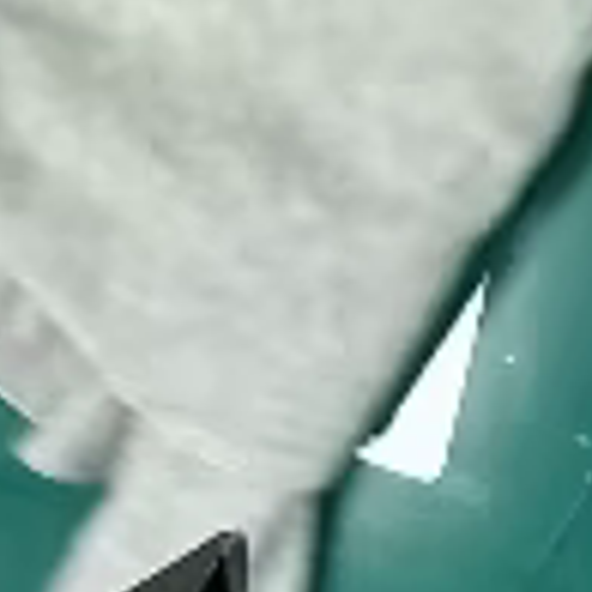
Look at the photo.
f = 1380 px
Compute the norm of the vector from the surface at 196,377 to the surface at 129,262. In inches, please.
1.1 inches

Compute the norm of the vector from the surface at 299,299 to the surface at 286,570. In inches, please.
2.6 inches

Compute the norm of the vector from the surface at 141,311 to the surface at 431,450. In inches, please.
2.8 inches

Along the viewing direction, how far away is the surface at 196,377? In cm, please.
30.4 centimetres

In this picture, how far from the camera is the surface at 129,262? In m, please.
0.303 metres

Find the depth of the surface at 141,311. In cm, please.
30.5 centimetres

